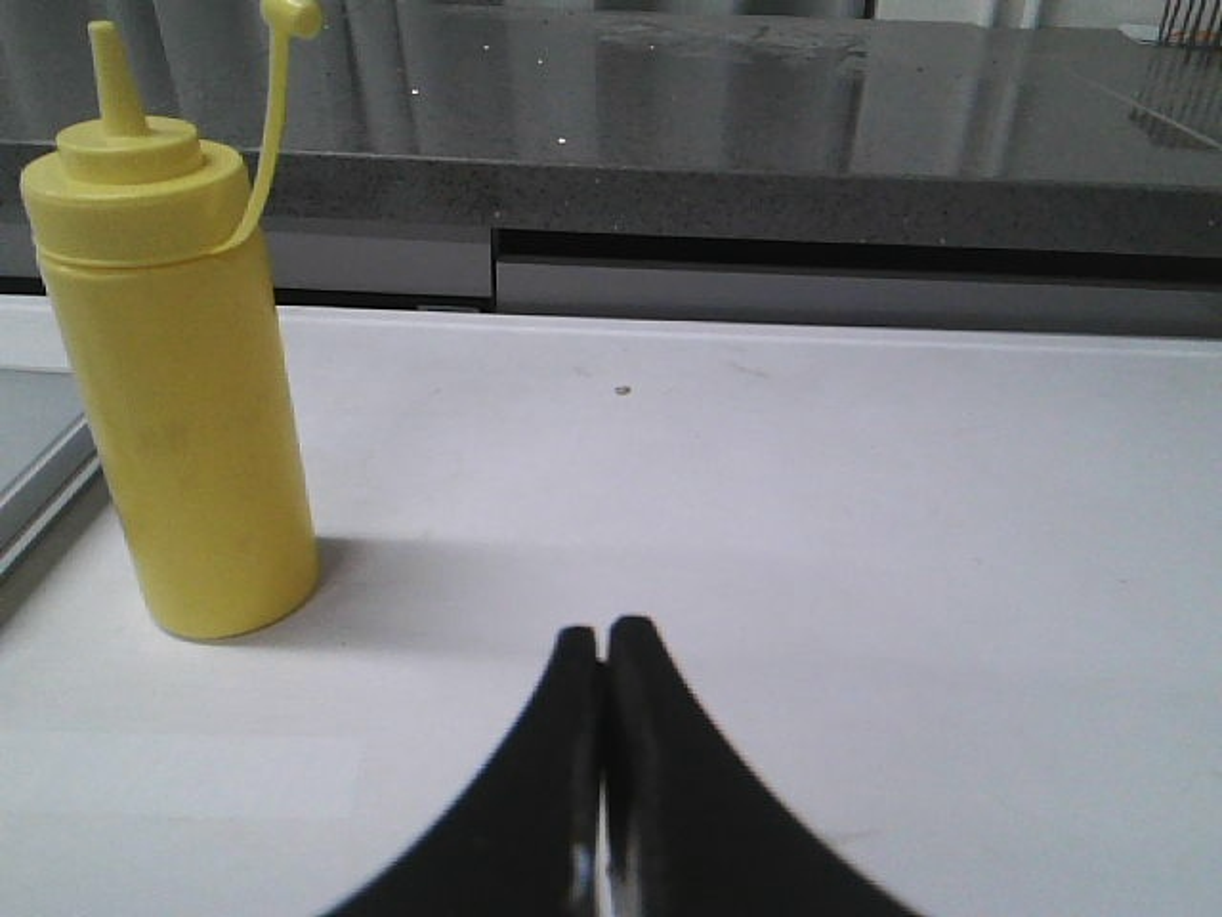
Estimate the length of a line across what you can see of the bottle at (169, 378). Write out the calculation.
Actual size ~ 17.4 cm
Edges: (169, 631), (170, 119)
Apparent size = sqrt((170 - 169)**2 + (631 - 119)**2) = 512 px
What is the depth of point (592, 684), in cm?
9.6
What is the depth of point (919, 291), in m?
0.570
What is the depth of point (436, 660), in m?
0.332
